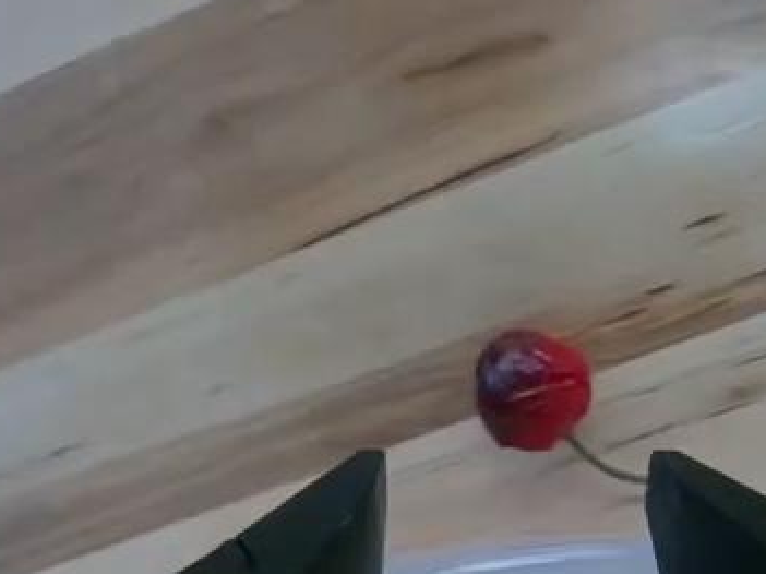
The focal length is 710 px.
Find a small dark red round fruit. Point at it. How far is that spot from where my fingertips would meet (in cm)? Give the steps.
Where the fingertips would meet: at (531, 488), depth ≈ 11.0 cm
Small dark red round fruit: at (531, 369), depth ≈ 12.5 cm
Ahead = object depth − fingertip depth = 12.5 − 11.0 = 1.5 cm
Right of the fingertips ≈ 0.1 cm
Down from the fingertips ≈ -1.8 cm
Distance = √(ahead² + right² + down²) = √(1.5² + 0.1² + (-1.8)²) = 2.3 cm
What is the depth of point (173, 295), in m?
0.134
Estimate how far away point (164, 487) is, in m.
0.149
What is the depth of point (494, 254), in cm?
13.2
